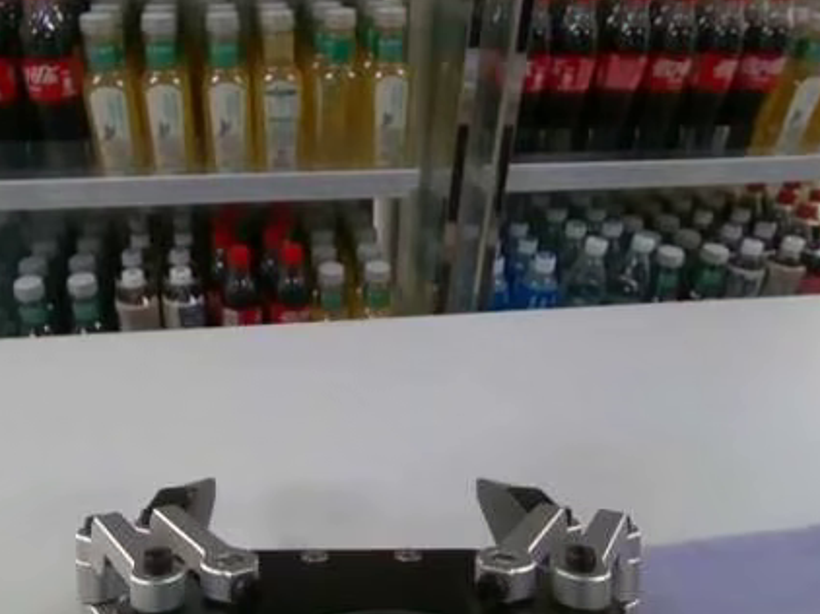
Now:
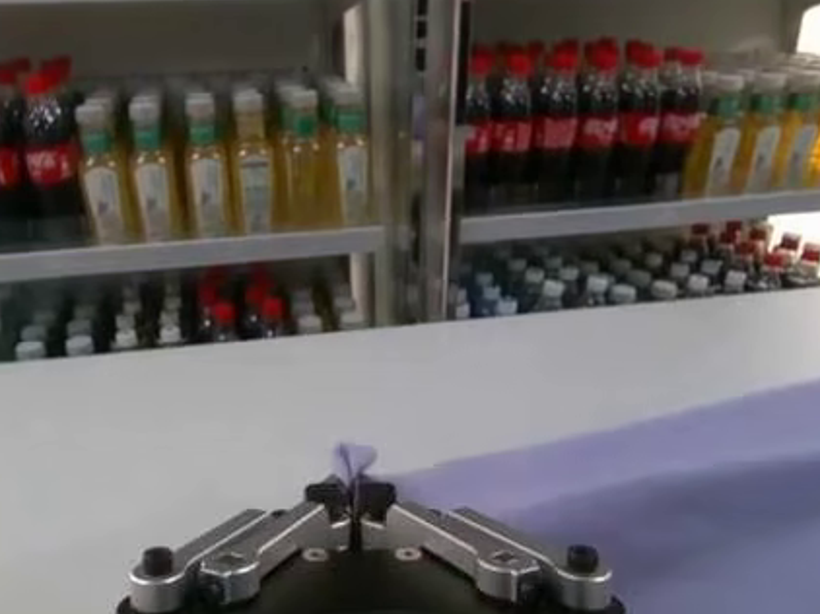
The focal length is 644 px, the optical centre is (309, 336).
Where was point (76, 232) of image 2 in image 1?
[80, 158]
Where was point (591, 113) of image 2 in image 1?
[663, 51]
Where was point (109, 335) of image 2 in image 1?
[115, 272]
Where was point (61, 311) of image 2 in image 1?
[62, 242]
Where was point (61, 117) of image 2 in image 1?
[63, 25]
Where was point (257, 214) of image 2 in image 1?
[281, 149]
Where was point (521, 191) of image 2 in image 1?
[574, 136]
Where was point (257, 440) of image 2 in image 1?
[304, 472]
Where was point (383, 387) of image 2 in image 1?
[452, 402]
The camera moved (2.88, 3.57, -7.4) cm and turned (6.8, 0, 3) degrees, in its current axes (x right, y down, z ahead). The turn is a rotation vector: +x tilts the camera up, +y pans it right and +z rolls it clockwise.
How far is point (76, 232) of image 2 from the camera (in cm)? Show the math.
Match in image 1: (80, 158)
Lens distortion: small
With the camera's turn undone = (80, 158) rotated by (-6.8, 0, -3) degrees = (79, 250)
Parallax in y = 250 - 232 = 18 px
Pixels from centre = 250 - 336 = -86 px
Depth = (focal length * move down - pixels from centre * move ahead) / parallax = (644 * 3.57 - (-86) * (-7.4)) / 18 = (2299.08 - 636.4) / 18 = 1662.68 / 18 = 92.4 cm
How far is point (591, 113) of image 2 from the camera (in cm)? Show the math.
Match in image 1: (663, 51)
Lens distortion: small
With the camera's turn undone = (663, 51) rotated by (-6.8, 0, -3) degrees = (634, 121)
Parallax in x = 634 - 591 = 43 px
Pixels from centre = 634 - 309 = 325 px
Depth = (focal length * move right - pixels from centre * move ahead) / parallax = (644 * 2.88 - 325 * (-7.4)) / 43 = (1854.72 - (-2405)) / 43 = 4259.72 / 43 = 99.1 cm
